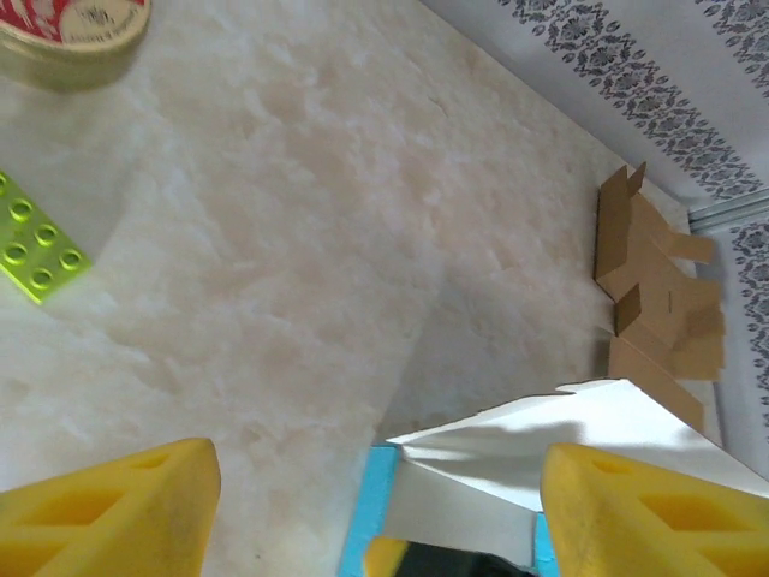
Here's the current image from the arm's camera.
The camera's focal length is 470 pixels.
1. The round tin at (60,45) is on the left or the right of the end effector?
left
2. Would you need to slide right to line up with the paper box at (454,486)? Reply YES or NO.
YES.
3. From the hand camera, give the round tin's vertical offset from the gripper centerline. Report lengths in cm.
8.1 up
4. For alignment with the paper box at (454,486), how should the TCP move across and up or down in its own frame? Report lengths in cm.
6.0 right, 22.9 down
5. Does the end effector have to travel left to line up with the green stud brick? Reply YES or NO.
YES.
